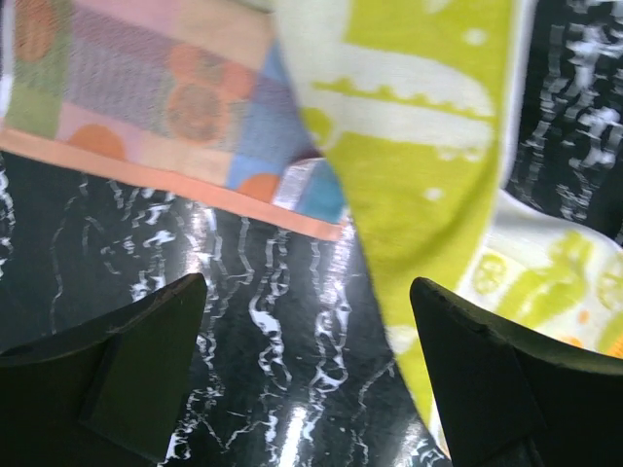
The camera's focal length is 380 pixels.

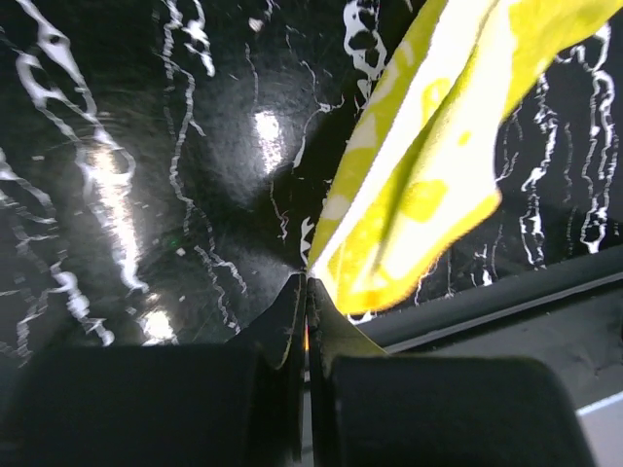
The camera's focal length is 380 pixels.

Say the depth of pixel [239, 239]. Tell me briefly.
The camera is separated from pixel [239, 239] by 23.2 centimeters.
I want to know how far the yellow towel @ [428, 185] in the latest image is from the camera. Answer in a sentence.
Relative to the camera, the yellow towel @ [428, 185] in the latest image sits at a depth of 21.3 centimeters.
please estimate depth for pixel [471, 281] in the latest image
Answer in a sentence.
The distance from the camera to pixel [471, 281] in the latest image is 29.0 centimeters.
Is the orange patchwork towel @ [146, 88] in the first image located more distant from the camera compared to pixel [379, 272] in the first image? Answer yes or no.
no
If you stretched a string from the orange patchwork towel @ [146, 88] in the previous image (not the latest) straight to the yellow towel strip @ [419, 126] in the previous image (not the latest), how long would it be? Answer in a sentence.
In the real scene, the orange patchwork towel @ [146, 88] in the previous image (not the latest) and the yellow towel strip @ [419, 126] in the previous image (not the latest) are separated by 17.1 centimeters, point to point.
